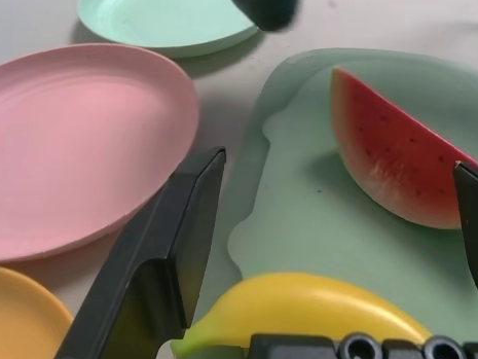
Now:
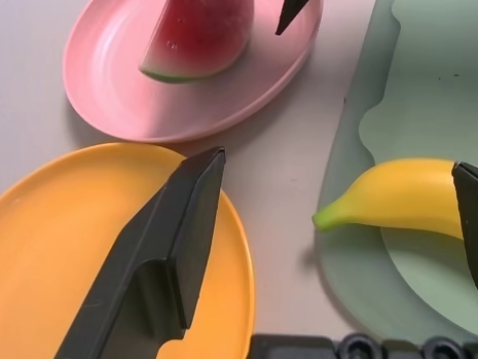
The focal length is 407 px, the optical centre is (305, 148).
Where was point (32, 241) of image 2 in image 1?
out of view
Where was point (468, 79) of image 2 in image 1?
[329, 196]
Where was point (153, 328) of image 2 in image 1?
on the gripper
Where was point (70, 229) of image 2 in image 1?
out of view
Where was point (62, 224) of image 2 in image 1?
out of view
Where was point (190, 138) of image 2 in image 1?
[37, 252]
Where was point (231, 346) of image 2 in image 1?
out of view
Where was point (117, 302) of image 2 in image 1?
on the gripper
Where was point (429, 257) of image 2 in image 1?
out of view
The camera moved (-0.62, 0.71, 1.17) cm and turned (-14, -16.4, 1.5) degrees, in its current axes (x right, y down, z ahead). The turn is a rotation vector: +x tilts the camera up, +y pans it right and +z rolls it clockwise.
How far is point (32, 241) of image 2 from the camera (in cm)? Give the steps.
In image 1: out of view, so can't triangulate
Depth by eye ~ 26.4 cm
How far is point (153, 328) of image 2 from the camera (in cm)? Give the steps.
In image 1: it moves with the camera, so can't triangulate
Depth by eye ~ 8.5 cm
